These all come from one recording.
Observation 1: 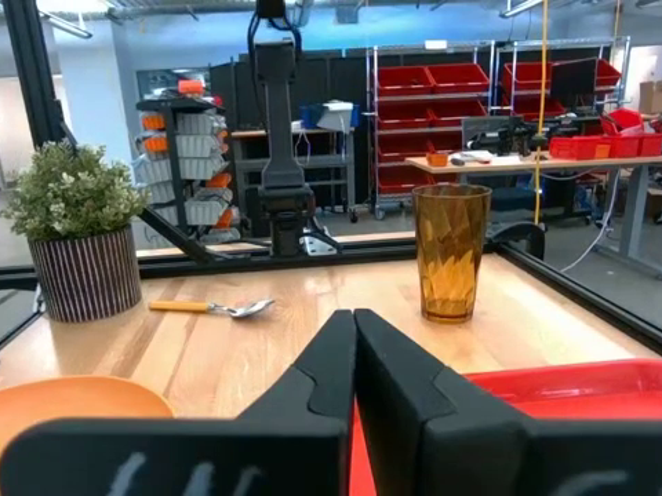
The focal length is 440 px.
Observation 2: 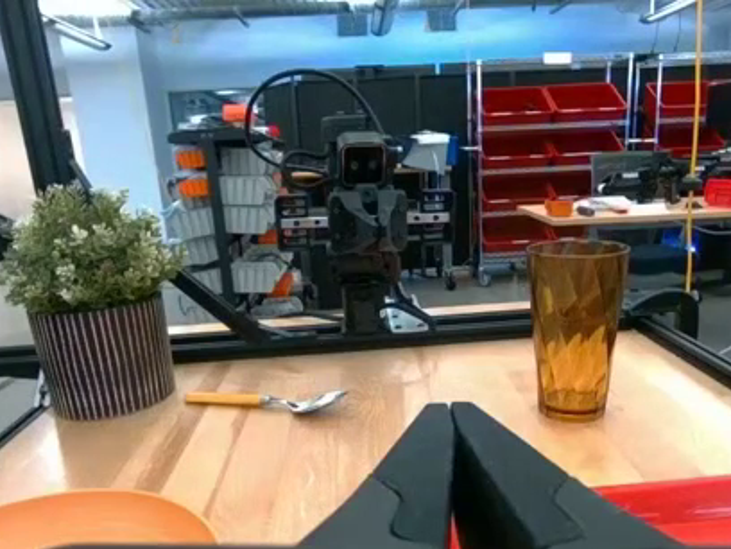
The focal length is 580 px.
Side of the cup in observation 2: right.
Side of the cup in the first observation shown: right.
